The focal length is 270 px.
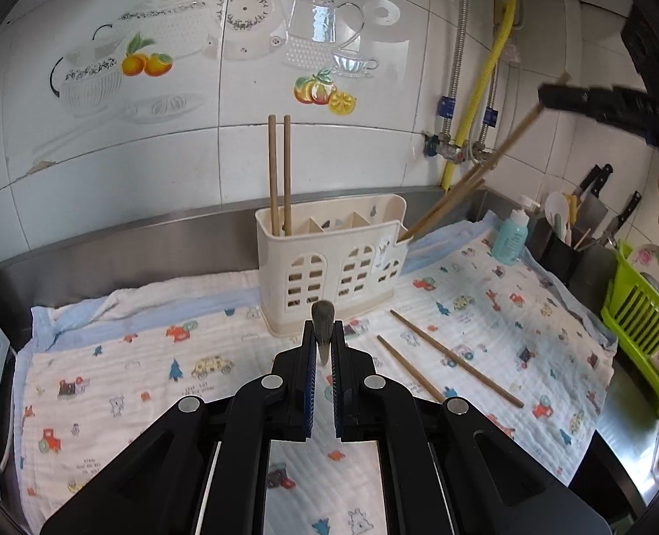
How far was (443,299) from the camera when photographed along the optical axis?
40.6 cm

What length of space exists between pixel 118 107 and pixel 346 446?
0.444 metres

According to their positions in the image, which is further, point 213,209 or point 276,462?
point 213,209

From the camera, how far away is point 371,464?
20.2cm

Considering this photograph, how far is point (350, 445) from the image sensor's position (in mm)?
217

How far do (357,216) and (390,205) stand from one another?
0.183 feet

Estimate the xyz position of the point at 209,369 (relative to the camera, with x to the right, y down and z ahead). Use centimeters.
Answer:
(-13.2, 11.4, 26.4)

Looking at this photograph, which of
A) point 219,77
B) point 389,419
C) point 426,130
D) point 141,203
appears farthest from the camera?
point 426,130

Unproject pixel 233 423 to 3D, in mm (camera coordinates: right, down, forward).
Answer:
(-25, 41, 58)

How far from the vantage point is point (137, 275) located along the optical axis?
306mm

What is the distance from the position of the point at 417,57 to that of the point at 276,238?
397 mm

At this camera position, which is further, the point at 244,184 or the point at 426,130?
the point at 426,130

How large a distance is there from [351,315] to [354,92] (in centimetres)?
32.4

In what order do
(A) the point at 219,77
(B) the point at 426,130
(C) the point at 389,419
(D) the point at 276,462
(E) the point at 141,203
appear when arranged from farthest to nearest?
(B) the point at 426,130, (E) the point at 141,203, (A) the point at 219,77, (D) the point at 276,462, (C) the point at 389,419

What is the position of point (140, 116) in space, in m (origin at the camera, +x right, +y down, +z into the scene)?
(-0.223, -0.177, 0.221)

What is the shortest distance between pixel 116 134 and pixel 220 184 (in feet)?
0.532

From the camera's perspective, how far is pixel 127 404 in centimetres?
20.0

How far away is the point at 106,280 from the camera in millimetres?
282

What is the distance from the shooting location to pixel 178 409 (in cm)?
6.1

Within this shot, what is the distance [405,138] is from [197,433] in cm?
49.5

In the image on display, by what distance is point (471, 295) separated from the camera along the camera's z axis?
0.419 m

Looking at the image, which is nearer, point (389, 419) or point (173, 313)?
point (389, 419)

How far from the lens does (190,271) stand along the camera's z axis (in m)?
0.346
